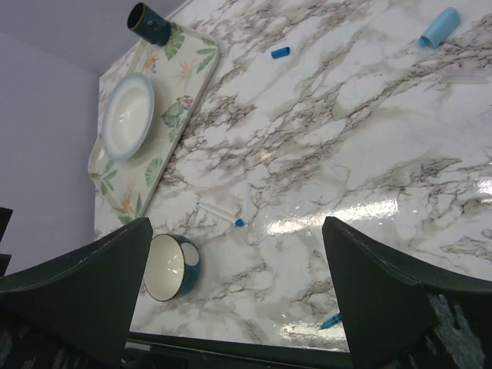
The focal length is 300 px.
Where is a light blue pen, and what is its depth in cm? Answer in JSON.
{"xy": [328, 323], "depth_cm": 38.7}
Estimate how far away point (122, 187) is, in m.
0.729
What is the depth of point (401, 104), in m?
0.376
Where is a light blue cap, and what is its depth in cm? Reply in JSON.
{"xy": [448, 19], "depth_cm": 34.1}
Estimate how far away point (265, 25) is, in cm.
53.4
